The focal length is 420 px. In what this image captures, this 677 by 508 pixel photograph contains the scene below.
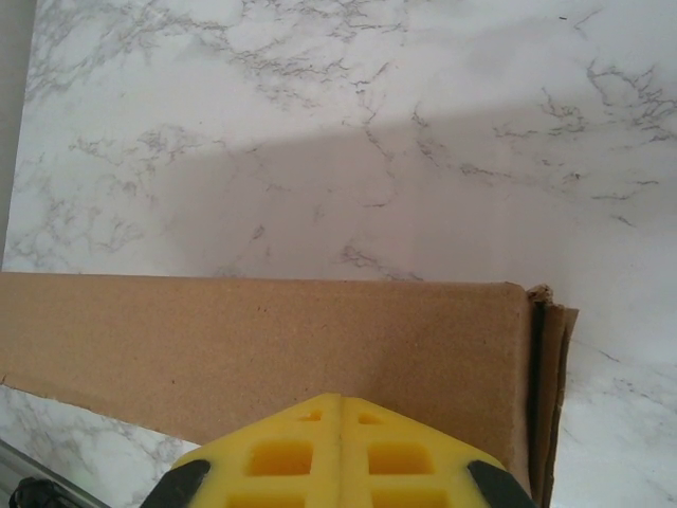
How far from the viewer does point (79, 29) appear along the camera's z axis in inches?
20.51

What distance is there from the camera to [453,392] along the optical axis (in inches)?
3.45

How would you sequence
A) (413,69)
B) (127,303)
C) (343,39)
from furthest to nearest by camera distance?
1. (343,39)
2. (413,69)
3. (127,303)

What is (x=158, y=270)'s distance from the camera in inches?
15.72

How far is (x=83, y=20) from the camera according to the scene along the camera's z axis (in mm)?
520

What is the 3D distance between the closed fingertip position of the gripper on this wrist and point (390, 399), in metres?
0.01

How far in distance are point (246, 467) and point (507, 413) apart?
0.05 metres

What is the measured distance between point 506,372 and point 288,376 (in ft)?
0.17

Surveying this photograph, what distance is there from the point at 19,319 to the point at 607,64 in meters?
0.32

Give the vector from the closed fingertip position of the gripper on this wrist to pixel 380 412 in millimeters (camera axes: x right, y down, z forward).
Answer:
(8, -6, -12)

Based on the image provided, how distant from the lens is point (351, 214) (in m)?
0.30

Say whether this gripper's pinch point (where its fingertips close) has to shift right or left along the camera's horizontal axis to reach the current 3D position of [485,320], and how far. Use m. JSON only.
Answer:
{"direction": "right", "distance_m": 0.031}

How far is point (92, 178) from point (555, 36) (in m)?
0.47

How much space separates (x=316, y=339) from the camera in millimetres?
107

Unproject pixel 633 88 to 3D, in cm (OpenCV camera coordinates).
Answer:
(15.5, -8.9, 21.6)

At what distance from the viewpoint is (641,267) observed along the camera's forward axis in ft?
0.68

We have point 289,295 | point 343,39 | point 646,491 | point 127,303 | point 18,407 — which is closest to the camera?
point 289,295

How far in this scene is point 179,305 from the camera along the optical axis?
13.6 cm

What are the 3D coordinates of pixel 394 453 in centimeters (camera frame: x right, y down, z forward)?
(1.0, 3.4, 7.1)

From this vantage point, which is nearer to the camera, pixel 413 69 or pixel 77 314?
pixel 77 314

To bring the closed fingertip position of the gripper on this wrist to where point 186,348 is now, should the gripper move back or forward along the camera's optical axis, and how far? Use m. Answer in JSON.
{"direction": "forward", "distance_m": 0.037}

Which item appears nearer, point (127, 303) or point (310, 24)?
point (127, 303)

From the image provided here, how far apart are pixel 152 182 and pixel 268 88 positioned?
15.9 cm

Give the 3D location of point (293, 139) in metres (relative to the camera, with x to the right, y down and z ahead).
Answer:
(-0.035, -0.093, 0.329)

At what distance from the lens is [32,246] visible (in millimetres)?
533

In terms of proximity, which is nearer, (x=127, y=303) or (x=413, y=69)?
(x=127, y=303)

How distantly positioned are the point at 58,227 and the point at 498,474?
0.58m
